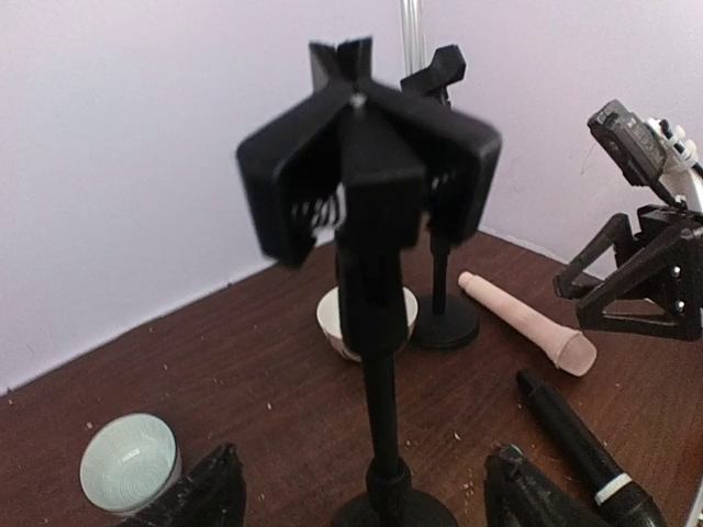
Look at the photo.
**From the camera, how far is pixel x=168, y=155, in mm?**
511 mm

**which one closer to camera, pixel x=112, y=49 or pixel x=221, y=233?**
pixel x=112, y=49

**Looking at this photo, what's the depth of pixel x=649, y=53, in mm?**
364 mm

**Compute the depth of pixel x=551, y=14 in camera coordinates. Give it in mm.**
457 mm

